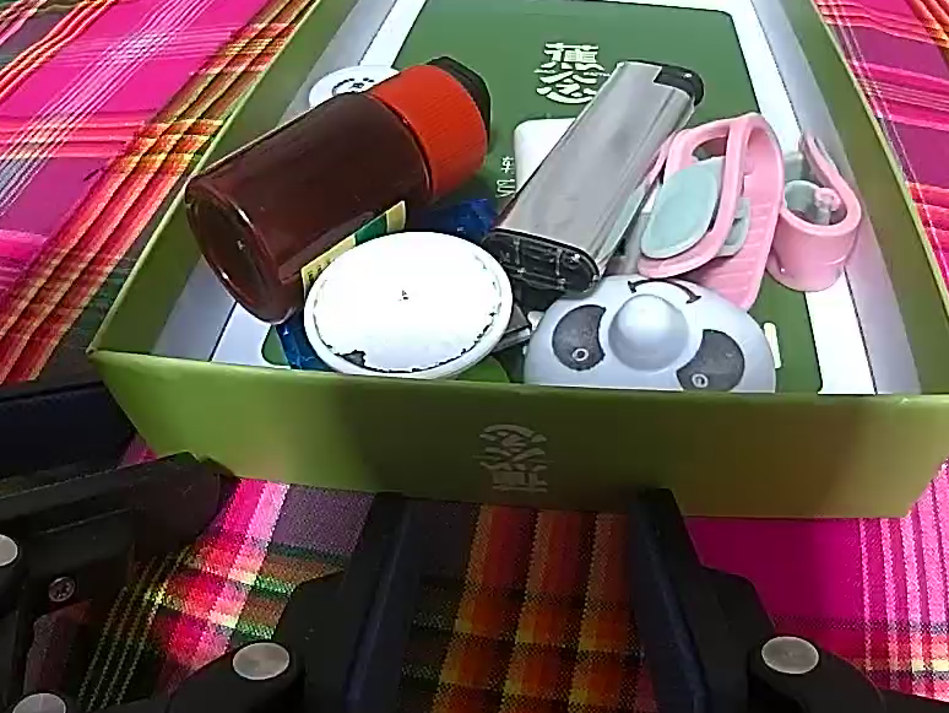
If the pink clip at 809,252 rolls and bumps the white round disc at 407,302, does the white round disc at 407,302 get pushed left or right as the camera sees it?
Left
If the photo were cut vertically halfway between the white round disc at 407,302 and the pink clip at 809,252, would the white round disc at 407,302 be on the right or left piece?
Left
